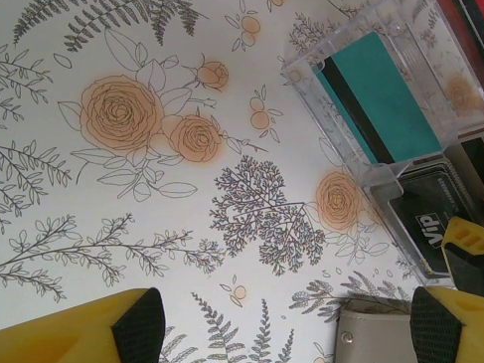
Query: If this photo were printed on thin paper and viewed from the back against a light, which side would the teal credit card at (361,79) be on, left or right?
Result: left
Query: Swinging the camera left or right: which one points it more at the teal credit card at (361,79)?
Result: right
